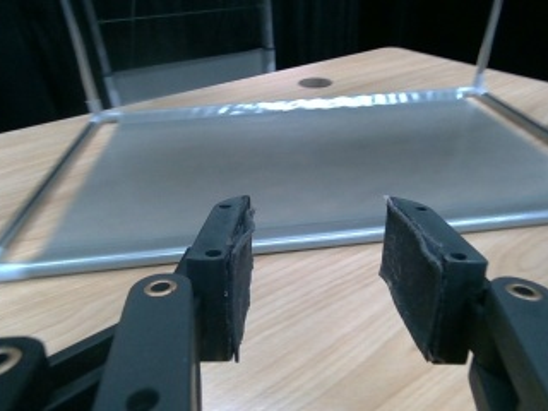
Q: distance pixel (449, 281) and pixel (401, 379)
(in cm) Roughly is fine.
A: About 13 centimetres.
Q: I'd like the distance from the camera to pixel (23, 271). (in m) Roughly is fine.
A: Maybe 0.24 metres.
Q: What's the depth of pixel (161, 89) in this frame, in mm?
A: Roughly 1636 millimetres.
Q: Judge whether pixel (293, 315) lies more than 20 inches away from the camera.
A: no
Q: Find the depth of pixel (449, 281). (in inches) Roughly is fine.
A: Depth: 3 inches.
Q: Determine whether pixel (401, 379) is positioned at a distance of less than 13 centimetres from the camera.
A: no
